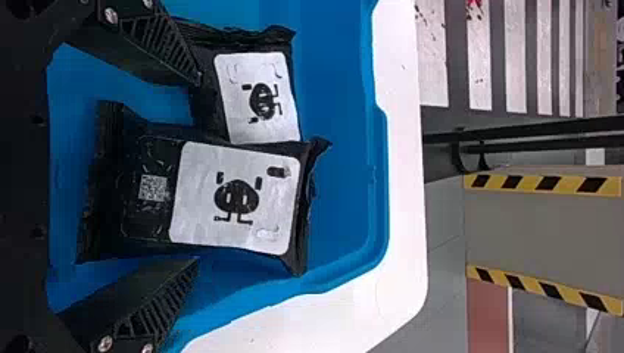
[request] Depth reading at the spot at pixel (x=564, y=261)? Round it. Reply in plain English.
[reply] The camera sees the spot at pixel (x=564, y=261) at a depth of 178 cm.
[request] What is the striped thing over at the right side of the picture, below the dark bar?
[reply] It is a pale, box-like structure edged with yellow and black hazard tape.
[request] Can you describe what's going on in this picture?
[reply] Two black packets with white labels showing a dark cartoon figure lie in a blue container with a white rim. Dark gripper fingers reach in from the left side. On the right are a floor area, a dark bar and a pale block edged with yellow and black hazard stripes.
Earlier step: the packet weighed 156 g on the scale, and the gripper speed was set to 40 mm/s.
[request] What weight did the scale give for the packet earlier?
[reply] 156 g
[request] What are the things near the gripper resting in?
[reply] A blue container
